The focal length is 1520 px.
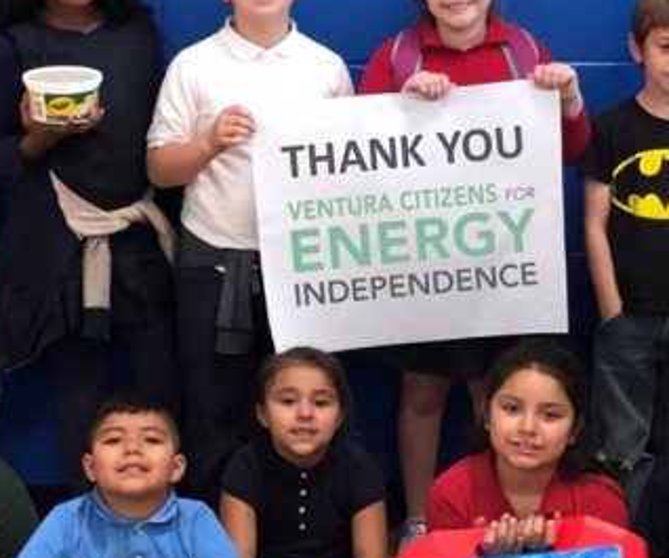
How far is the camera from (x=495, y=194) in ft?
11.6

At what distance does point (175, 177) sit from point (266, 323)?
0.41m

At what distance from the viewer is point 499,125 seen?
3498mm

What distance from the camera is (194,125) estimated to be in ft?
11.7

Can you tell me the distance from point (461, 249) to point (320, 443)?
607 millimetres

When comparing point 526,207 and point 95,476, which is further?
point 526,207

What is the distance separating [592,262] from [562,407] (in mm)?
533

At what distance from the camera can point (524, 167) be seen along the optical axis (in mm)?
3515

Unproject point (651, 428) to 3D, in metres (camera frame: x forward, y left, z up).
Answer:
(3.65, -0.77, -0.36)

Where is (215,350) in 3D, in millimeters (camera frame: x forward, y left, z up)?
(3637, 280, -170)

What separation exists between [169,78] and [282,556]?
3.70 feet

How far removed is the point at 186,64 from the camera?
141 inches

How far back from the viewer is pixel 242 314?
3.57 metres

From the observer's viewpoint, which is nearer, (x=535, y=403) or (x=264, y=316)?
(x=535, y=403)

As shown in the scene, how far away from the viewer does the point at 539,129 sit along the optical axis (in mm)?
3489

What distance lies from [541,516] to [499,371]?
0.35 meters

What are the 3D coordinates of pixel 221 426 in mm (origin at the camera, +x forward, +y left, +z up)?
(3715, 271, -357)

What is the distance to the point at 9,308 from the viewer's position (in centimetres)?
372

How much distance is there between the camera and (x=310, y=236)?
3.54m

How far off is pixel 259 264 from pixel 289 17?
61cm
